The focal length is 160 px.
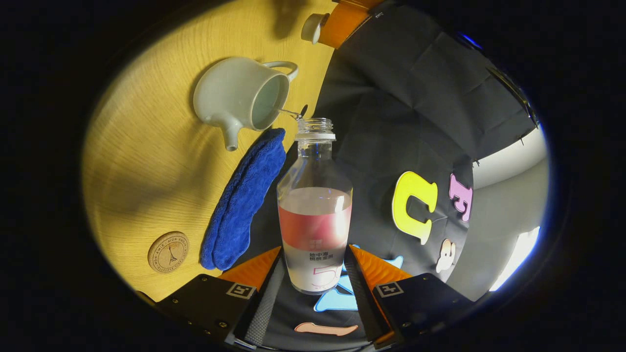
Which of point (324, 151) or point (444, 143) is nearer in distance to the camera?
point (324, 151)

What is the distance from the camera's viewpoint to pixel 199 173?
0.157 m

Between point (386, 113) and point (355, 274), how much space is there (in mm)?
679

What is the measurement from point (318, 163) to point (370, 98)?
2.080ft

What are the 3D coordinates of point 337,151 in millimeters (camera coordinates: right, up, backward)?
(98, 131, -619)

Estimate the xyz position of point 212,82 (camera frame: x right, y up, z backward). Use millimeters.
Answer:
(-79, 86, -78)

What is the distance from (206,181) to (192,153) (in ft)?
0.203

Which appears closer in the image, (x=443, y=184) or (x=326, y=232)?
(x=326, y=232)

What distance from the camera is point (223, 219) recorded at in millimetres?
226

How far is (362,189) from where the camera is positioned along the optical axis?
0.628 meters

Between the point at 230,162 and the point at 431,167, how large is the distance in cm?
80.8

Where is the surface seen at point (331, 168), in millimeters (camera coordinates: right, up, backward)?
(12, 9, -103)

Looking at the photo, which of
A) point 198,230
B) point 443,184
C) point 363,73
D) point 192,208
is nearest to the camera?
point 192,208

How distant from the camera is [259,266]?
94mm

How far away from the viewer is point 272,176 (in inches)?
14.81

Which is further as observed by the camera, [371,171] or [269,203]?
[371,171]

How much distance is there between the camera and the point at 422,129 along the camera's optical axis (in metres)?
0.561

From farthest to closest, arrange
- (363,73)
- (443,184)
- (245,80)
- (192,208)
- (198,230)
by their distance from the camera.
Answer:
(443,184), (363,73), (198,230), (192,208), (245,80)

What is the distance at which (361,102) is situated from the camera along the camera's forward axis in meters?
0.557

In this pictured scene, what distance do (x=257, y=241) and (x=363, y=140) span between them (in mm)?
591

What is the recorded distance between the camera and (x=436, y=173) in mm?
610

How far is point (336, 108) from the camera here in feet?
1.885

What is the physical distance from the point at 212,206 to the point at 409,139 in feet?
2.445
